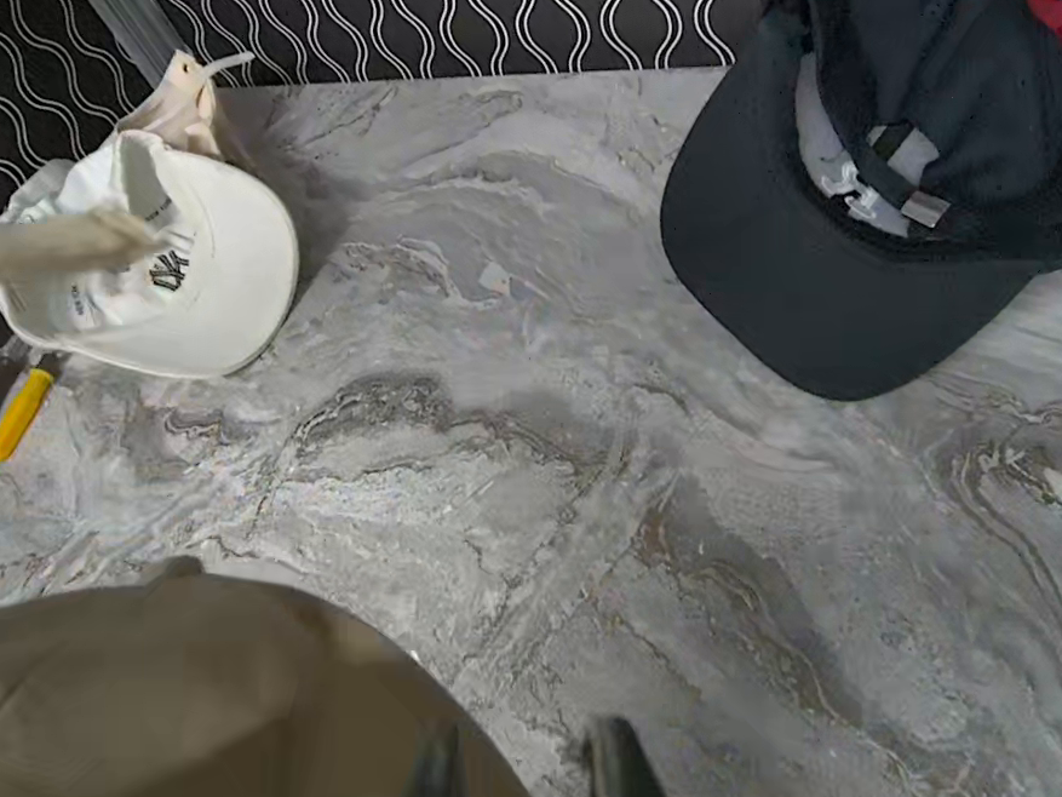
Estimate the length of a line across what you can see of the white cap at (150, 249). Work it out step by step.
True span ≈ 17.6 cm
Endpoints: (122, 366), (175, 149)
Apparent span = sqrt((175 - 122)^2 + (366 - 149)^2) = 223 px
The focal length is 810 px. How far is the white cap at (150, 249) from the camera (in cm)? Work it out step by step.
Distance = focal length * true span / apparent span = 810 * 17.6 / 223 = 63.9 cm
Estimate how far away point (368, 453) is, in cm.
52.6
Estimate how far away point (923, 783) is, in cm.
32.9
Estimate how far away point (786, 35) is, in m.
0.42
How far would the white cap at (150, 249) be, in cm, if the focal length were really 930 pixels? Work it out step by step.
Distance = focal length * true span / apparent span = 930 * 17.6 / 223 = 73.4 cm
